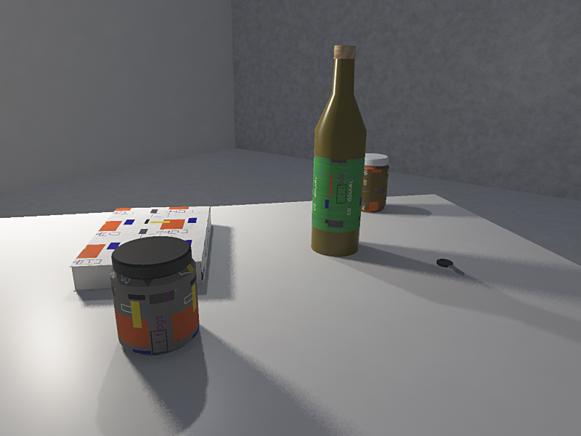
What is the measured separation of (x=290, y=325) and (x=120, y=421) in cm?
19.5

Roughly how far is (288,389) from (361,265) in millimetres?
281

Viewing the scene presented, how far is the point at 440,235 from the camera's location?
0.75 metres

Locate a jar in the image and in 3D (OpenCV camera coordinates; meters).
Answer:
(155, 294), at (-0.125, 0.071, 0.398)

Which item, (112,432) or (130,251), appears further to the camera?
(130,251)

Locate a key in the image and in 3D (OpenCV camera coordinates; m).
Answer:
(449, 264), at (0.231, 0.068, 0.627)

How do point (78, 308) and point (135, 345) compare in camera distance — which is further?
point (78, 308)

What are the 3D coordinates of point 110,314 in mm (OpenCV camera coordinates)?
(-206, 110, 494)

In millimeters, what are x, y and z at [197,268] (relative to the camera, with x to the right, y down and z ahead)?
(-120, 65, 557)

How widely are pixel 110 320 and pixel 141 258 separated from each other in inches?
4.95

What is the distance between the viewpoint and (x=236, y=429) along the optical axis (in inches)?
13.34

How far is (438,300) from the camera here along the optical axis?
53.6 centimetres

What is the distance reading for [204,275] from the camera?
0.58 m

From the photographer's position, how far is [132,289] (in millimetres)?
395

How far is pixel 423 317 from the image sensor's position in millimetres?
498

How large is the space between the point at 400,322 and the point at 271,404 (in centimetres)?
19.1

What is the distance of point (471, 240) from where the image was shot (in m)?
0.73

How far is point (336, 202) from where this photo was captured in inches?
24.76

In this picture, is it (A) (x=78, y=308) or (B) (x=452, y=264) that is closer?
(A) (x=78, y=308)

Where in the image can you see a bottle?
[338,164]
